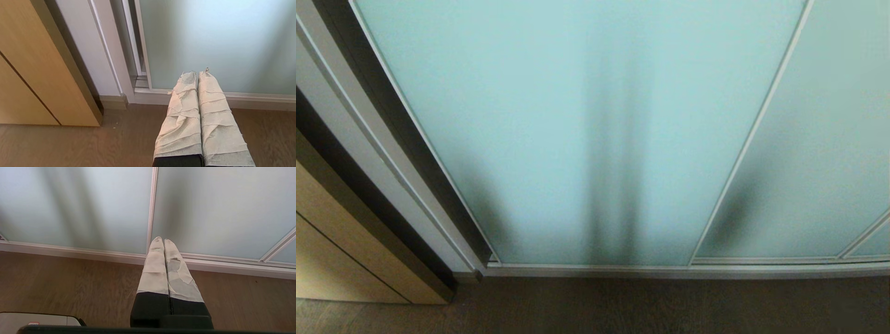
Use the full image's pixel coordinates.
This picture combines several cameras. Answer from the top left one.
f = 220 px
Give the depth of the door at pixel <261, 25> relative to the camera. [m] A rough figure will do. Depth: 0.58 meters.
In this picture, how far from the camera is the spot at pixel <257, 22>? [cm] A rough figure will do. 57 centimeters or so.
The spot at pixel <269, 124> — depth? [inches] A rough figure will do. The depth is 31 inches.
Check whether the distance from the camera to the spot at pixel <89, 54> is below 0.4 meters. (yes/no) No
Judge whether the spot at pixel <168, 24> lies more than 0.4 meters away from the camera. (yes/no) Yes
